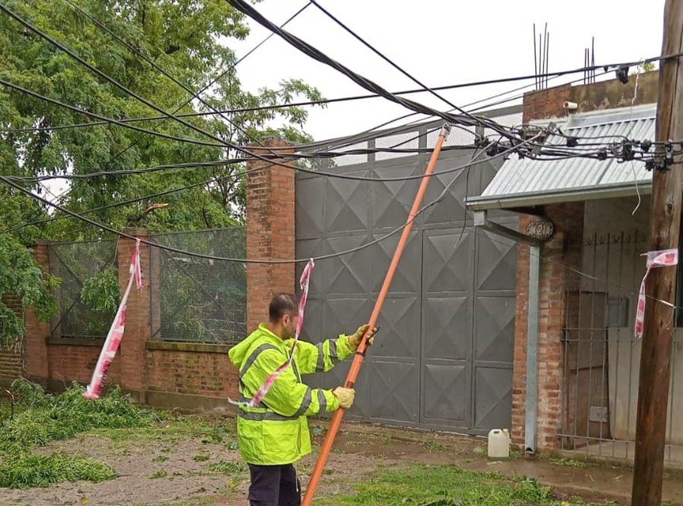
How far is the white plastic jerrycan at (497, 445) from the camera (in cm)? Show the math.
Endpoints: (499, 428), (499, 459)
Physical size ≈ 34.8 cm
Size in the image = 459 - 428 = 31 px
Focal length ≈ 730 px
Depth = focal length × physical size / size in the image = 730 × 34.8 / 31 = 819.5 cm
